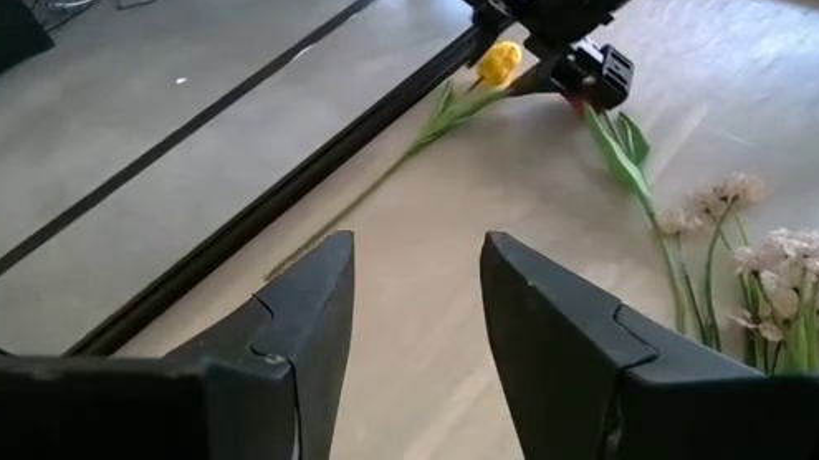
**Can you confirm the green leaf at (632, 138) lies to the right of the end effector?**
yep

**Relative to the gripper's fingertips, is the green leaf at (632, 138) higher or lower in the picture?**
higher

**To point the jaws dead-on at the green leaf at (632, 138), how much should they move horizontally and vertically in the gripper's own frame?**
right: 22.7 cm, then down: 7.8 cm

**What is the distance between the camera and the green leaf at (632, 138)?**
46.1 cm

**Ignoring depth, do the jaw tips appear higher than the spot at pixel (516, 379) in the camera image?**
yep

